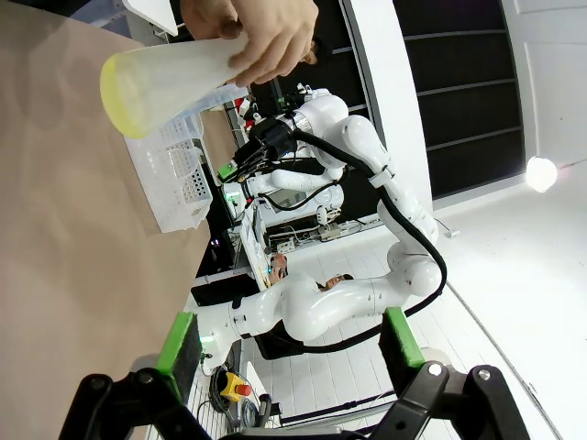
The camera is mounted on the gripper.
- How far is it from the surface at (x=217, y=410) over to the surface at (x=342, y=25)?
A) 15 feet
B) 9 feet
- A)
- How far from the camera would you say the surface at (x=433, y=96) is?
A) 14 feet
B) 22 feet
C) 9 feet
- A)
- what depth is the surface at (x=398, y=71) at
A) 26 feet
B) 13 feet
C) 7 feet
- B)
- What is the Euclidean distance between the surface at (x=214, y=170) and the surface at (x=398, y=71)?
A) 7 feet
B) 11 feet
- B)
